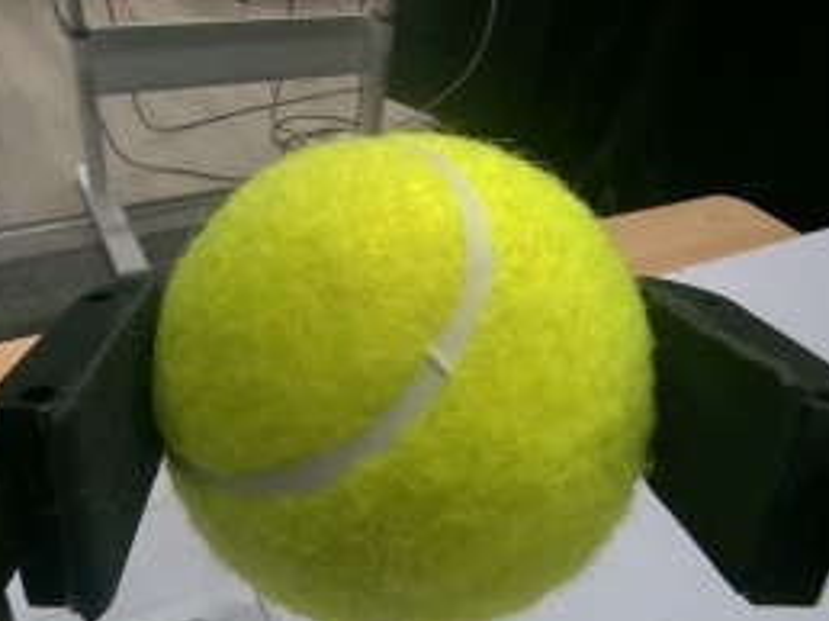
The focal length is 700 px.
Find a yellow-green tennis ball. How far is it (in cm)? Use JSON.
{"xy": [403, 355], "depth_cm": 7.8}
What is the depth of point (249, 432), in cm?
8.5
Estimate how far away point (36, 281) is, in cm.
149.7
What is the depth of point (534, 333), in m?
0.08
